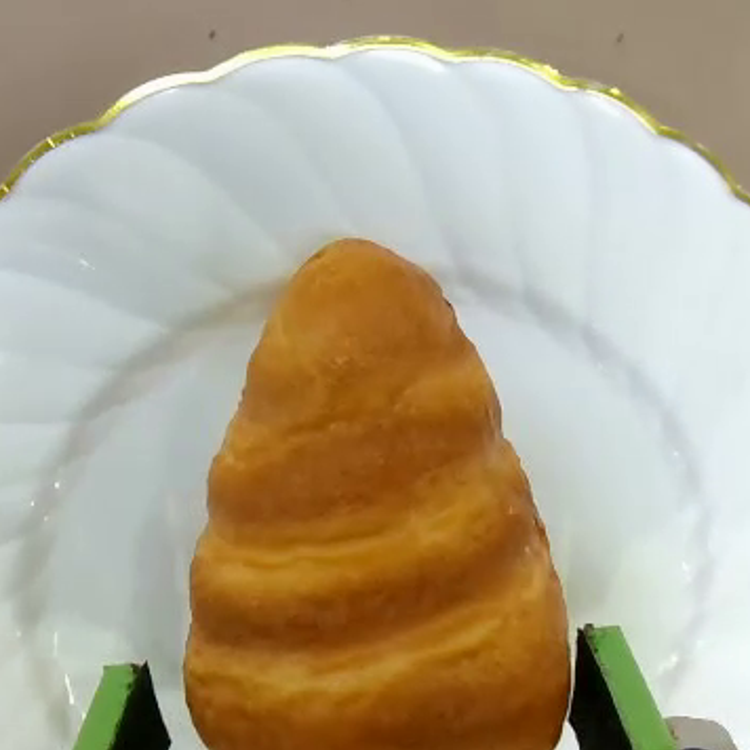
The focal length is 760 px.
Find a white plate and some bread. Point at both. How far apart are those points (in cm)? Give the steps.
White plate: pixel (22, 445), depth ≈ 13.4 cm
Bread: pixel (361, 483), depth ≈ 11.3 cm
Offset in the image plane ≈ 6.0 cm
Depth offset = 13.4 − 11.3 = 2.1 cm
Distance = √(offset in the image plane² + depth offset²) = √(6.0² + 2.1²) = 6.4 cm
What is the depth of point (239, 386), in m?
0.135
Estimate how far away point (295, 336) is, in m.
0.116
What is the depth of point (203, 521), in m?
0.143
